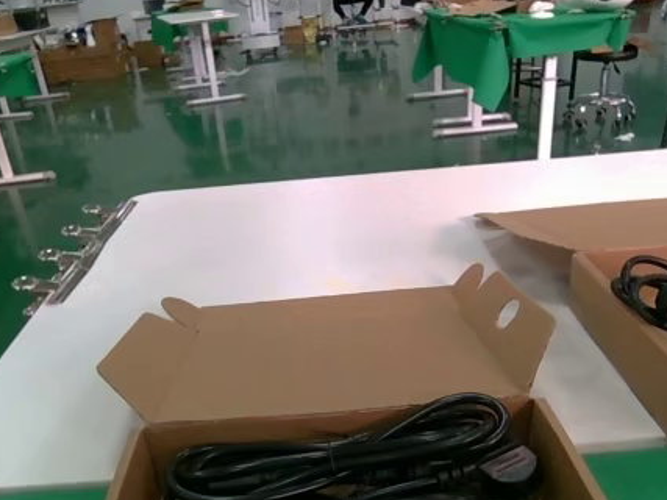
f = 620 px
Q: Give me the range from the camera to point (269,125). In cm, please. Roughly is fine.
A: 426
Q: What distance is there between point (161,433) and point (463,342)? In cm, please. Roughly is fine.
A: 22
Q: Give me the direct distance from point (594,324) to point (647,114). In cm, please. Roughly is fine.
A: 361
